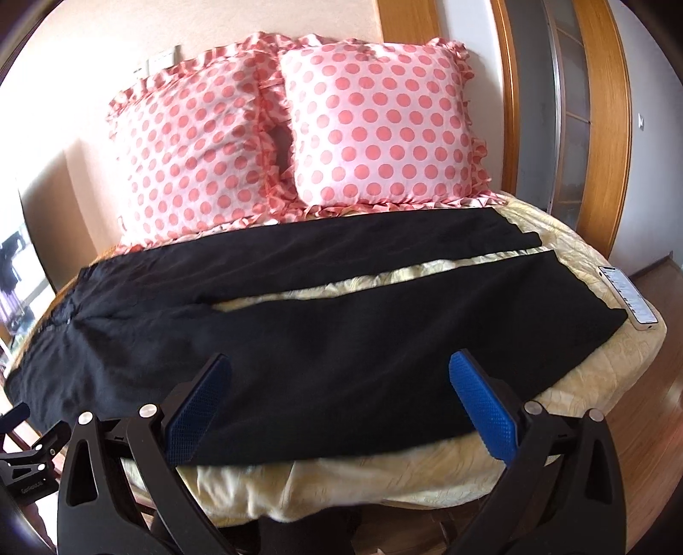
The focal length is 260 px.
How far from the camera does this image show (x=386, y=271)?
1.033 feet

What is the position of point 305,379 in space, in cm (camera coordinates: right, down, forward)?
(-2.8, 7.9, 19.3)

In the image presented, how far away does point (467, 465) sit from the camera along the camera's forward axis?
12.4 centimetres

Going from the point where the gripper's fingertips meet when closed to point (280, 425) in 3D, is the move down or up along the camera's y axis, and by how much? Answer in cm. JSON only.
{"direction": "down", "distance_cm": 6.1}

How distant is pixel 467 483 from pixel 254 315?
235 millimetres

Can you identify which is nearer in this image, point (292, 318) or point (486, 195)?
point (292, 318)

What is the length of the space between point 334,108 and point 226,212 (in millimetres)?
297

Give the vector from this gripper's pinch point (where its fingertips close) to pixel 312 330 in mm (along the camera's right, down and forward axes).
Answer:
(-27, 11, 105)

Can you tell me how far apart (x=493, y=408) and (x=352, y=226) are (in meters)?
0.377

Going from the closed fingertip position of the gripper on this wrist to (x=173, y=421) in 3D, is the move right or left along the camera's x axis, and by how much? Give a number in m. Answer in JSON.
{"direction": "left", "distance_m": 0.052}

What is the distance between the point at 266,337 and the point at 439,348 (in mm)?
151

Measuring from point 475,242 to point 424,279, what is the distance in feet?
0.450

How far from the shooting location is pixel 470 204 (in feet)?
1.616

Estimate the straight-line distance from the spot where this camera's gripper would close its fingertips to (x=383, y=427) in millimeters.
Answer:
69

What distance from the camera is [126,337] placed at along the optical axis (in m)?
0.241

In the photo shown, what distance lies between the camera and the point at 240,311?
256 millimetres

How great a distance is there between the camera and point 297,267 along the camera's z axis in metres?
0.329

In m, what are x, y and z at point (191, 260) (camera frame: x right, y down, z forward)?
(-0.256, -0.029, 0.397)

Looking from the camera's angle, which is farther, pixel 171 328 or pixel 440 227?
pixel 440 227

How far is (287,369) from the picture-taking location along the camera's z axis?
20.4cm

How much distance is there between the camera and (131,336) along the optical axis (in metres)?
0.243

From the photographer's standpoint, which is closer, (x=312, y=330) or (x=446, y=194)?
(x=312, y=330)

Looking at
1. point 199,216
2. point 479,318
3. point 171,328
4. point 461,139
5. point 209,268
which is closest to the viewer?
point 479,318

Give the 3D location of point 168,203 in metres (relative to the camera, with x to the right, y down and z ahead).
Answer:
(-0.379, -0.163, 0.472)

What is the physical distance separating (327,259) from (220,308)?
0.488 ft

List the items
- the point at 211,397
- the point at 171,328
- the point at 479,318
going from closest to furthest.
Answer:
1. the point at 211,397
2. the point at 479,318
3. the point at 171,328

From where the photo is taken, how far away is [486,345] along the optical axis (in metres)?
0.194
